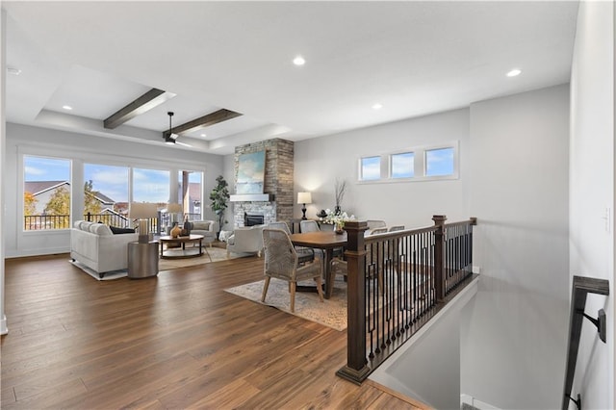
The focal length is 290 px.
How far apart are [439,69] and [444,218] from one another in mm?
1761

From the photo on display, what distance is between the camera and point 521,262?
13.4 ft

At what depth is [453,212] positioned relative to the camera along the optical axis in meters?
4.98

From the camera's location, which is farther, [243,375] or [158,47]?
[158,47]

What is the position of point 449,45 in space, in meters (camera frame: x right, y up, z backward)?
(1.41, 1.59, -2.88)

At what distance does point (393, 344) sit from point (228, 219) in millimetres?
7756

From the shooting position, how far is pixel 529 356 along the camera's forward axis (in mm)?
3969

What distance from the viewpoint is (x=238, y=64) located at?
3.29m

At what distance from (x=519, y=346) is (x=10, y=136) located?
33.0 ft

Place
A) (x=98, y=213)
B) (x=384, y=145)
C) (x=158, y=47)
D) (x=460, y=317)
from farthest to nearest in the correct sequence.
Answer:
1. (x=98, y=213)
2. (x=384, y=145)
3. (x=460, y=317)
4. (x=158, y=47)

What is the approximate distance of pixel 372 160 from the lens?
6164mm

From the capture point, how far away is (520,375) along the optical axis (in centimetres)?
402

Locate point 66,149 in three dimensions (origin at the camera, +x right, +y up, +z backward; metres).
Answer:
(-5.67, 1.30, -6.77)

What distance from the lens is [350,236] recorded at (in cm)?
207

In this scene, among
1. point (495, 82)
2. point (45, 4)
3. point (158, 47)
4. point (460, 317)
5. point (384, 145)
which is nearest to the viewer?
point (45, 4)

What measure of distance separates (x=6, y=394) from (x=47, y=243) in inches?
250

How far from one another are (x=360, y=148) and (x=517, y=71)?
314 cm

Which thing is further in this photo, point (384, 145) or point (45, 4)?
point (384, 145)

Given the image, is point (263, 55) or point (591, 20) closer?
point (591, 20)

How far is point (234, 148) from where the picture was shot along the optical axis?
8.67m

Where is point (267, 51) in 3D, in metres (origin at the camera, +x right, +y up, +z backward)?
(-0.43, 1.60, -3.00)

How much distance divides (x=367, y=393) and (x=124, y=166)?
8213 mm

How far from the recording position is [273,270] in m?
3.45
